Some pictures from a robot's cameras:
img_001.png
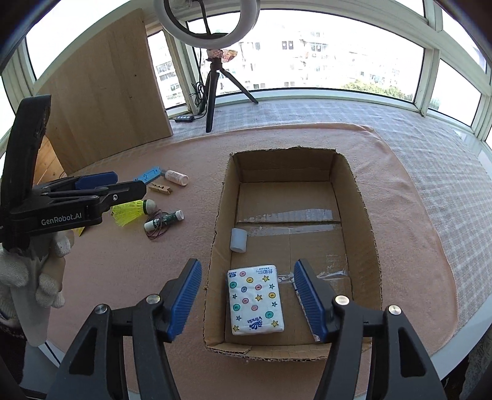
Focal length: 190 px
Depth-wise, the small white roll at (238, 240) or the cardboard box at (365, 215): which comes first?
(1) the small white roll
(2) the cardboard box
(2) the cardboard box
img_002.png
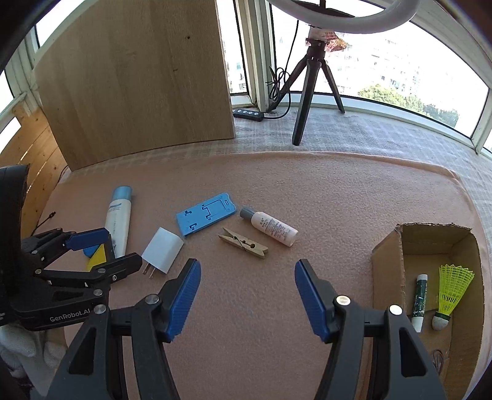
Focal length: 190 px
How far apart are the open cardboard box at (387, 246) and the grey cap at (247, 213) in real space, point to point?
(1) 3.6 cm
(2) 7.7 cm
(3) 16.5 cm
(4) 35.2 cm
(3) 16.5 cm
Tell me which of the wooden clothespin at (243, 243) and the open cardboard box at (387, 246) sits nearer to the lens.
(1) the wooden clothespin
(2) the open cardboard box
(2) the open cardboard box
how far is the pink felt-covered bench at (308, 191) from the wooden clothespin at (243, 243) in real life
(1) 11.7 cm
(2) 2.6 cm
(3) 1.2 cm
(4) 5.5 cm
(1) 11.7 cm
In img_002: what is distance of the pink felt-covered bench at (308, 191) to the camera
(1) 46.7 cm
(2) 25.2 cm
(2) 25.2 cm
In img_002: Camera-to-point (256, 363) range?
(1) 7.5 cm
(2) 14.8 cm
(2) 14.8 cm
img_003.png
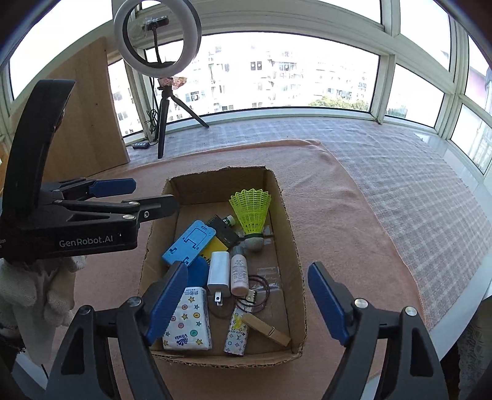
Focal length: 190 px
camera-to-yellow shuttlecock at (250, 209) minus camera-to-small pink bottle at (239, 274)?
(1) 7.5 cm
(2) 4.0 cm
(2) 4.0 cm
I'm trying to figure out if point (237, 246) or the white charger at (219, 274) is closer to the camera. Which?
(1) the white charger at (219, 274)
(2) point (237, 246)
(1) the white charger at (219, 274)
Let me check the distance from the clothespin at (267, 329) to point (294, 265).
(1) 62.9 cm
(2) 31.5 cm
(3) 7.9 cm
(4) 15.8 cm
(3) 7.9 cm
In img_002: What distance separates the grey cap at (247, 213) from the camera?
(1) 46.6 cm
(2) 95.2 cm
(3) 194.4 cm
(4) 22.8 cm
(4) 22.8 cm
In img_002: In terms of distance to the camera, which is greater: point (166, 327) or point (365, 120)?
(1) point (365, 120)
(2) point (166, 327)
(1) point (365, 120)
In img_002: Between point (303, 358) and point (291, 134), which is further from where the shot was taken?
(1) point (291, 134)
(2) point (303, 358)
(1) point (291, 134)
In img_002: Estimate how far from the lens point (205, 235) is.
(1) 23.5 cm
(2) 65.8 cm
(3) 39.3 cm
(1) 23.5 cm
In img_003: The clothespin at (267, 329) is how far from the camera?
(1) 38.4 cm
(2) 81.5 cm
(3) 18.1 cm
(3) 18.1 cm
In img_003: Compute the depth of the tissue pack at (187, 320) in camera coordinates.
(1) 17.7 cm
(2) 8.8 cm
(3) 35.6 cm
(1) 17.7 cm
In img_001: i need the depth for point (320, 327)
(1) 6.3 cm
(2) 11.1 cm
(1) 6.3 cm
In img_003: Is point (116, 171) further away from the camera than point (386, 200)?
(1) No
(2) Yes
(2) Yes
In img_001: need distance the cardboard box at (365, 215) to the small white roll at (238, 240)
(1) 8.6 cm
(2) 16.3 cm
(2) 16.3 cm
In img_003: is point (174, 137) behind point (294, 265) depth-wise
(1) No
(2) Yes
(2) Yes
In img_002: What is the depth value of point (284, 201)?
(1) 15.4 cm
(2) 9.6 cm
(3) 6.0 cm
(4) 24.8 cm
(4) 24.8 cm
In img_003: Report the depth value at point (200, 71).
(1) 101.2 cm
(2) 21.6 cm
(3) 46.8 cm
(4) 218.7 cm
(3) 46.8 cm
